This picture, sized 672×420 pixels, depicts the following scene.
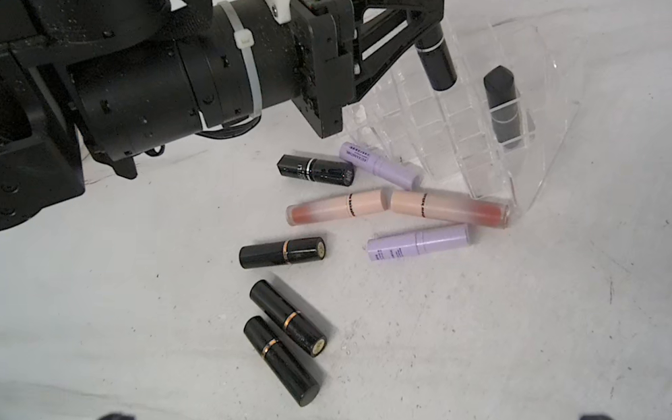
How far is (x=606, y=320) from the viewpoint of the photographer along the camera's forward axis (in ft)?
0.963

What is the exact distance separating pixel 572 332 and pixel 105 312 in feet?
1.442

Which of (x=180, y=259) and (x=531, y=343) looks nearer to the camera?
(x=531, y=343)

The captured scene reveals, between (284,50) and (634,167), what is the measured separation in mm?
266

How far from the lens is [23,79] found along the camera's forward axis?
0.178 meters

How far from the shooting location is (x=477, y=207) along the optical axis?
13.57 inches

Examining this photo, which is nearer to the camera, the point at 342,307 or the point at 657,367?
the point at 657,367

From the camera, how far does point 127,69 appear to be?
19.7 cm

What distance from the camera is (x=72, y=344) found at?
1.606ft

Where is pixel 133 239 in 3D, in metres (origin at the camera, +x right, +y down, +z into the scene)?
(-0.222, 0.029, 0.513)

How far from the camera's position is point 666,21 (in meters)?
0.349

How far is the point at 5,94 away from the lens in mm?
185

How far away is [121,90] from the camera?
197 millimetres

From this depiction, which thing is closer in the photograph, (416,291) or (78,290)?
(416,291)

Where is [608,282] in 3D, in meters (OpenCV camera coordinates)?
(0.184, 0.045, 0.301)

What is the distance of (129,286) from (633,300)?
455mm

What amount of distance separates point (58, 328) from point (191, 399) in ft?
0.666

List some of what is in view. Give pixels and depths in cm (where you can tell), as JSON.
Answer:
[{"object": "clear organizer", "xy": [538, 176]}, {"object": "counter", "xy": [636, 336], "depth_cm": 28.3}]
